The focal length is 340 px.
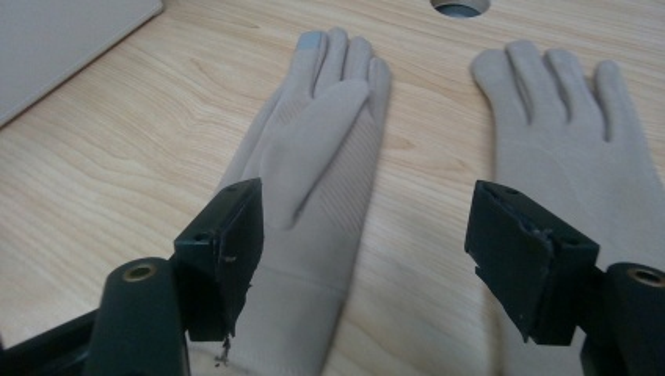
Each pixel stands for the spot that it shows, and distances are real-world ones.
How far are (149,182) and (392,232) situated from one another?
0.151 meters

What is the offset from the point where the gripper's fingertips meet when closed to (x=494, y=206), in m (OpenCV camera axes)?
(0.033, -0.002, -0.025)

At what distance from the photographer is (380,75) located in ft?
0.780

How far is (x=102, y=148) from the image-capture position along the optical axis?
229mm

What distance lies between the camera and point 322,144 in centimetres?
19.5

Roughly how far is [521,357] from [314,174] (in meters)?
0.129

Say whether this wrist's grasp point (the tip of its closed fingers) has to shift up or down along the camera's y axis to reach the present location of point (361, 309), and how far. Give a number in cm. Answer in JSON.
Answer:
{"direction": "down", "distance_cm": 5.2}

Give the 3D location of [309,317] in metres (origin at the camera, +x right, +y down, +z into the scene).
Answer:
(-0.011, 0.062, 0.163)

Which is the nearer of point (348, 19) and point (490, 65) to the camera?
point (490, 65)

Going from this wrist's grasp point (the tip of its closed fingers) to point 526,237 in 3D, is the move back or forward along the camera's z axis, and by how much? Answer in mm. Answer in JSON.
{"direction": "back", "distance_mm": 37}

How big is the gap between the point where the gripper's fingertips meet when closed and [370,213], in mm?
78

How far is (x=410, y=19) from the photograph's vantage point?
282 millimetres

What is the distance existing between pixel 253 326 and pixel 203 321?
0.320 ft

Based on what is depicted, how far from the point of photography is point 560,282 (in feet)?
0.224

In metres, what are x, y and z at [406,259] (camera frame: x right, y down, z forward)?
(0.039, 0.037, 0.175)

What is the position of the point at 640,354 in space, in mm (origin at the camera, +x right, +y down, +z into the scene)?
(45, 25, 50)

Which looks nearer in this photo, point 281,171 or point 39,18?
point 281,171

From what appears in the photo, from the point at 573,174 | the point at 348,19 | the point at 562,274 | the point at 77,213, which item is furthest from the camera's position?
the point at 348,19

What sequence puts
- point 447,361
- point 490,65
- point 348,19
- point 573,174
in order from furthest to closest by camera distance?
point 348,19 → point 490,65 → point 573,174 → point 447,361

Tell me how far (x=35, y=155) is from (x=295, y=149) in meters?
0.183

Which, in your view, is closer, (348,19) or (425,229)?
(425,229)

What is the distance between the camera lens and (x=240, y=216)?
82 millimetres

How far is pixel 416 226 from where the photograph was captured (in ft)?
0.605

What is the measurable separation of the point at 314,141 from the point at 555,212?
5.11 inches

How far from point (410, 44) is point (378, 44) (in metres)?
0.024

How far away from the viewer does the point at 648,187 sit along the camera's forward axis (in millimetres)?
178

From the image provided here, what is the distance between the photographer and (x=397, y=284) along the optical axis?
0.169 metres
